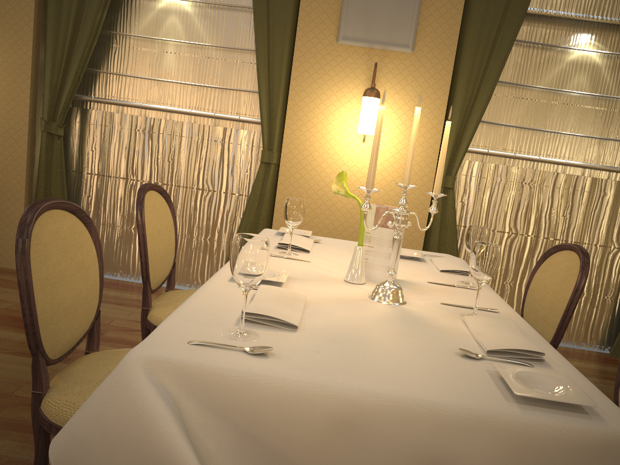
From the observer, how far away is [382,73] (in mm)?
3649

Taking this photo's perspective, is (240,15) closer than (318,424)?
No

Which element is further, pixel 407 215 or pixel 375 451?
pixel 407 215

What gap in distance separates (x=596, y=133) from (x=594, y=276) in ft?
3.39

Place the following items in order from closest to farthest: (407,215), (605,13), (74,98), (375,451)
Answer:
(375,451) → (407,215) → (605,13) → (74,98)

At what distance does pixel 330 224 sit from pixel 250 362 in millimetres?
2788

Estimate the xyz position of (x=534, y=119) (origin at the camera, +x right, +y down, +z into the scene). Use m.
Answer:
(1.61, -0.81, 3.85)

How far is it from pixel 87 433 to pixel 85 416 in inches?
1.3

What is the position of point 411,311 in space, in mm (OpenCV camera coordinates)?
(301, 235, 1595)

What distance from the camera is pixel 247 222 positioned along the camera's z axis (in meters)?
3.89

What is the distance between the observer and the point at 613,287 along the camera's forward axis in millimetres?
3928

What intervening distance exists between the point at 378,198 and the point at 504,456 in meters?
2.85

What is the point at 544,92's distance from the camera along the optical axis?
3.82 meters

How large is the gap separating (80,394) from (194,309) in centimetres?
40

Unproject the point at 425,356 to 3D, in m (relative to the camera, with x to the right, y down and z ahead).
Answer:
(0.27, 0.29, 1.24)

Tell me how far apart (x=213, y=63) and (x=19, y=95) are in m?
1.40

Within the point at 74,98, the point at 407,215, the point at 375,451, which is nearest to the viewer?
the point at 375,451

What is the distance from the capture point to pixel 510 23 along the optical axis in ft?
11.7

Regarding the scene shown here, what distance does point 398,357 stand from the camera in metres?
1.21

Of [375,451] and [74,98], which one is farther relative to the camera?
[74,98]

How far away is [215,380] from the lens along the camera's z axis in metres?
1.03

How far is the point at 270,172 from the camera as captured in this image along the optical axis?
382cm

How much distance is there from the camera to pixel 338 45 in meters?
3.64
